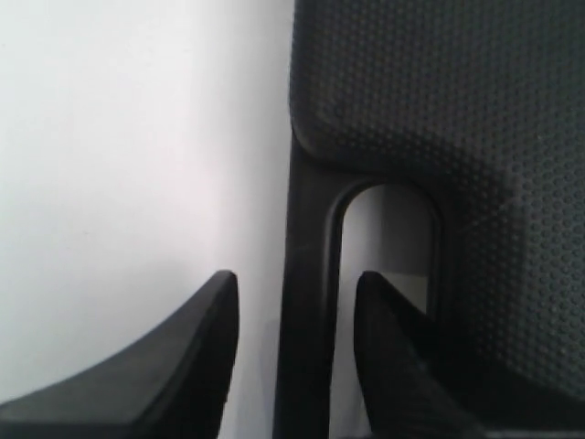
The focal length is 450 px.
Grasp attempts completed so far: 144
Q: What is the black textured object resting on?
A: A pale, plain surface.
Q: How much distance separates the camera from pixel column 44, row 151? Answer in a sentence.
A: In camera coordinates, pixel column 44, row 151 has a depth of 16.3cm.
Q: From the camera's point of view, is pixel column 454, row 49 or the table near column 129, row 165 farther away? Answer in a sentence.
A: Between the table near column 129, row 165 and pixel column 454, row 49, the more distant from the lens is the table near column 129, row 165.
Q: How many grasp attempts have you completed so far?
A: I have completed 144 grasp attempts so far.
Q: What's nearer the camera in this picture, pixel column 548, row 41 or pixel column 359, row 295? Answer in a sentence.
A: Between pixel column 548, row 41 and pixel column 359, row 295, the one closer to the camera is pixel column 548, row 41.
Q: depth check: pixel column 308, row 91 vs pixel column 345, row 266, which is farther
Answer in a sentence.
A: Comparing pixel column 308, row 91 with pixel column 345, row 266, the object at greater depth is pixel column 345, row 266.
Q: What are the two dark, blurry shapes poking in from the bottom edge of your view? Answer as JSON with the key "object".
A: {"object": "gripper fingers"}
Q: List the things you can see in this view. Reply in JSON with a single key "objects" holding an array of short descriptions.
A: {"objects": ["black textured object with a slotted edge", "plain pale surface", "two dark gripper fingers"]}
